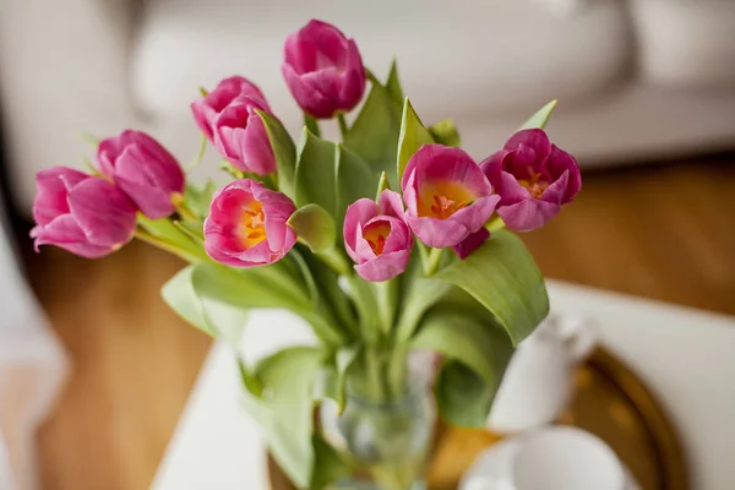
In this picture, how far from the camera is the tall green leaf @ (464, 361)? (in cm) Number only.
78.1

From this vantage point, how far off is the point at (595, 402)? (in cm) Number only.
99.9

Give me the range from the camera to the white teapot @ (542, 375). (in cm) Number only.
90.5

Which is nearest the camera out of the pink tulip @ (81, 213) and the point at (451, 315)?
pink tulip @ (81, 213)

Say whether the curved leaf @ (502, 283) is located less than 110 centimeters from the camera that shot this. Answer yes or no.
Yes.

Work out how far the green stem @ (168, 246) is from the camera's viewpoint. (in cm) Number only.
74.6

